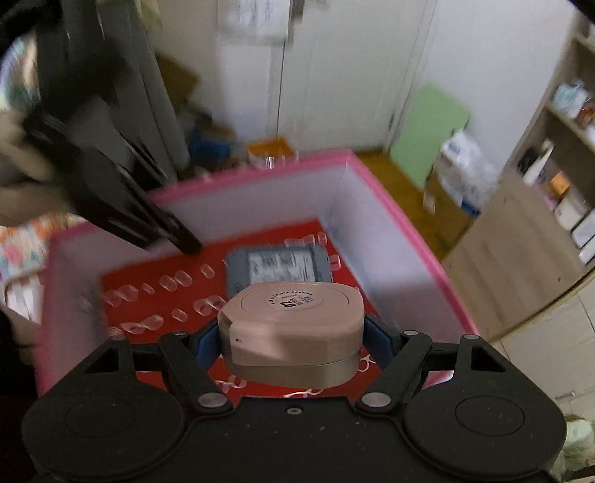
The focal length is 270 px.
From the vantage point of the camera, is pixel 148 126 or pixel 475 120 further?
pixel 475 120

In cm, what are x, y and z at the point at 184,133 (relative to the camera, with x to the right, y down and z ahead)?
(-41.1, -46.8, 90.5)

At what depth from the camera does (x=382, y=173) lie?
1512mm

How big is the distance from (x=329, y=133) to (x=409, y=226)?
1358 millimetres

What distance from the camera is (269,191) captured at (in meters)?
0.25

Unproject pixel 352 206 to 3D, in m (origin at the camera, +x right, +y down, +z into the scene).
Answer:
(0.057, -0.051, 0.265)

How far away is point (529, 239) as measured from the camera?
2.283ft

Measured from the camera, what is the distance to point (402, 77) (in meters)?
1.19

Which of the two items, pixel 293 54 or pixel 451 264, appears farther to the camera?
pixel 451 264

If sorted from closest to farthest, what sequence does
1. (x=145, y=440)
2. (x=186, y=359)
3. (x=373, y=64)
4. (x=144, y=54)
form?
(x=145, y=440), (x=186, y=359), (x=144, y=54), (x=373, y=64)

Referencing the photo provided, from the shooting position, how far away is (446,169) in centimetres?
108.4

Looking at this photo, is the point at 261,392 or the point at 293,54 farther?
the point at 293,54

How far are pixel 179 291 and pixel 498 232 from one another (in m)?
1.06

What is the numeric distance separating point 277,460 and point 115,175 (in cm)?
17.9

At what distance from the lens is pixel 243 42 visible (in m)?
0.82

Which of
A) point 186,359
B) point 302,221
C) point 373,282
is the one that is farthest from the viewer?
point 302,221

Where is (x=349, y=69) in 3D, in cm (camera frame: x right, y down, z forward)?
(26.7, -90.6, 107.9)

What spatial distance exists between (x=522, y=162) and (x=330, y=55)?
917 mm

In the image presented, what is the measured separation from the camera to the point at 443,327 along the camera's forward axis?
7.21 inches

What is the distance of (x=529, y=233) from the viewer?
692 millimetres

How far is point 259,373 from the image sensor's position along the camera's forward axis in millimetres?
104

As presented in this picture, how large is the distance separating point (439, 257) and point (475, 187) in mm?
388

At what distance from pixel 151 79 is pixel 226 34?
15.94 inches
